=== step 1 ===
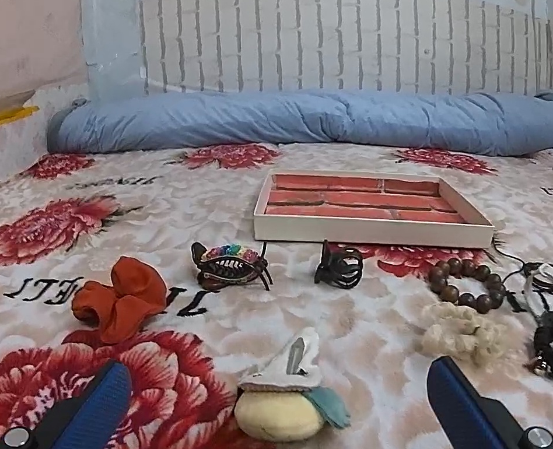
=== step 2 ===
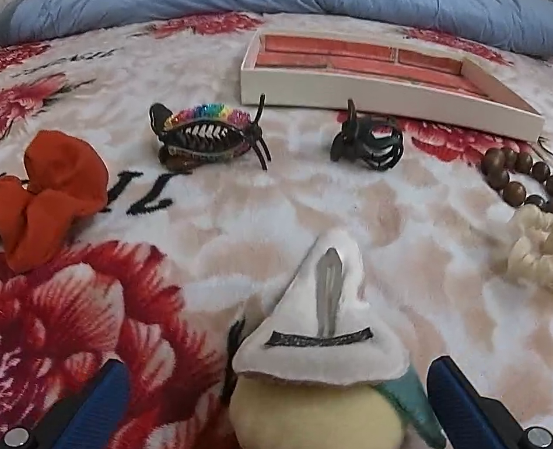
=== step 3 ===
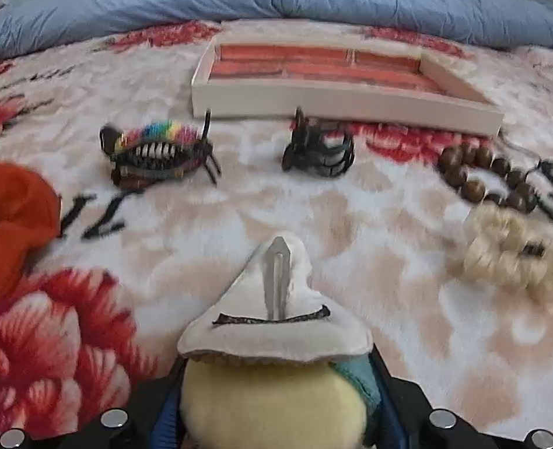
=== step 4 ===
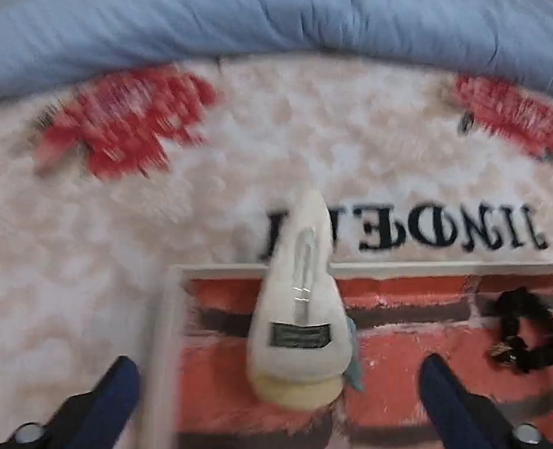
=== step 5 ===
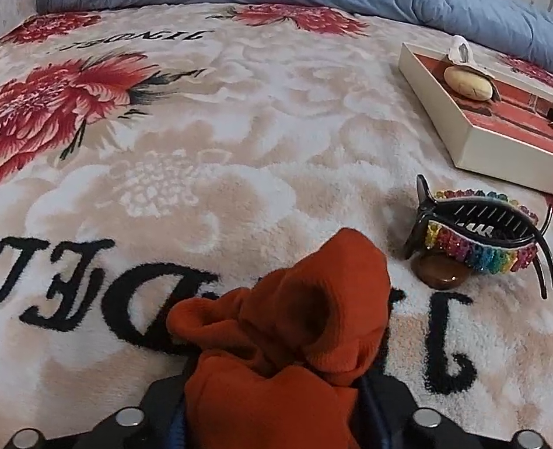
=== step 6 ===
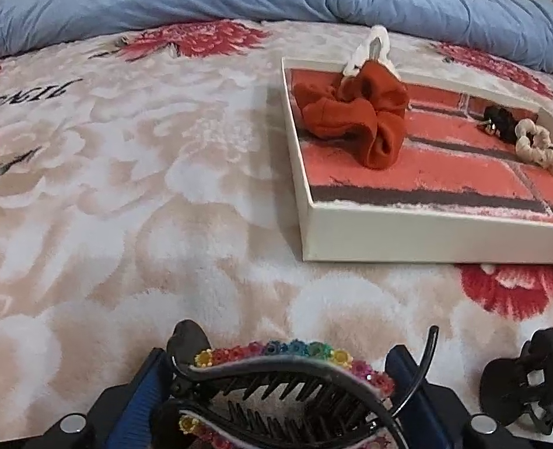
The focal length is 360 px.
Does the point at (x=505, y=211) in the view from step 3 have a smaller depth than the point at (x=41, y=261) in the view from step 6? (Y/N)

N.

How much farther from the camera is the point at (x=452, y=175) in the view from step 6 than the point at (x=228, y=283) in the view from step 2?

0.078 m.

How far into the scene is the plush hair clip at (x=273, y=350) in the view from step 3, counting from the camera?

~0.080 m.

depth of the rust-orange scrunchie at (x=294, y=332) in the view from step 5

~0.087 m.

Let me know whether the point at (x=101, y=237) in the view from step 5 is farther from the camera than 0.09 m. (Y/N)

Y.

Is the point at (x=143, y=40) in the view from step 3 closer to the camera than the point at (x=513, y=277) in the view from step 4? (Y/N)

N.

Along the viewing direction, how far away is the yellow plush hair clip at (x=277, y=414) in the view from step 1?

~0.182 m.

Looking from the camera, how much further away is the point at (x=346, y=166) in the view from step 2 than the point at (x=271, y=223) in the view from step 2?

~0.051 m.

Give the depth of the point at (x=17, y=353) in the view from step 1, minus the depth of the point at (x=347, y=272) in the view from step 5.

0.170 m.

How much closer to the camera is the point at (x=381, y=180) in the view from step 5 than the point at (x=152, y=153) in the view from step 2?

0.051 m.

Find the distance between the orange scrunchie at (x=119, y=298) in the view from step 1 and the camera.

~0.302 m.

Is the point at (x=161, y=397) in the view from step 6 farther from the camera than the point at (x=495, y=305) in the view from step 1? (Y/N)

N.

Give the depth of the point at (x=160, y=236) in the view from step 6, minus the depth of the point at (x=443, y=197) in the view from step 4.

-0.126 m.

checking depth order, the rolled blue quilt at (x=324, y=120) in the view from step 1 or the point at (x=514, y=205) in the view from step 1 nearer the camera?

The point at (x=514, y=205) in the view from step 1.

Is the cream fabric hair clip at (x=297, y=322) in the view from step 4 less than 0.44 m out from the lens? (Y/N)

Y.

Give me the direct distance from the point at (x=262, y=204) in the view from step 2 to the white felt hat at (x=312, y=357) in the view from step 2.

~0.134 m.

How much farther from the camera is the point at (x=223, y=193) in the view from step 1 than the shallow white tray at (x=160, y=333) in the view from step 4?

0.463 m.

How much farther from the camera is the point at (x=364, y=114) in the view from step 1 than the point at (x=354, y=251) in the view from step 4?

0.765 m.

